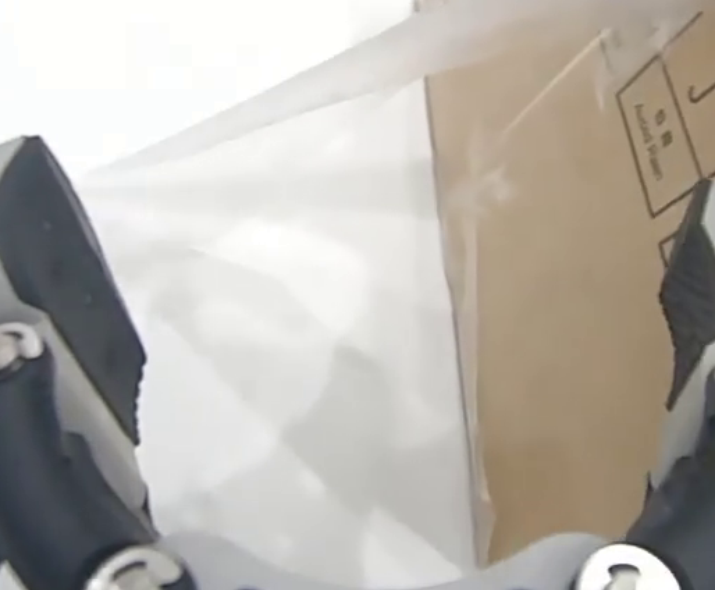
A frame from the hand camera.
Input: From the camera, how far is point (212, 73)? Reply in plain English.
Output: The depth is 24 centimeters.
Input: What is the direct line distance between point (296, 36) and point (518, 113)? Reply in plain English.
Output: That's roughly 10 centimeters.
Input: Where along the depth axis is point (296, 36), counting from the camera? Reply in plain English.
Output: The depth is 26 centimeters.
Input: From where the camera is, is point (441, 554) the more distant one compared to point (436, 113)? Answer yes or no.
Output: No.
Input: From the camera, how far is point (662, 14)? Reply in plain English.
Output: Around 14 centimeters.
Input: Need the closer of point (394, 18) and point (518, 113) to the camera. Reply in plain English.
Output: Going with point (518, 113).
Input: Not the pixel distance, the real one: how far is point (662, 14) from point (212, 73)? Reply in plain English.
Output: It's about 16 centimeters.
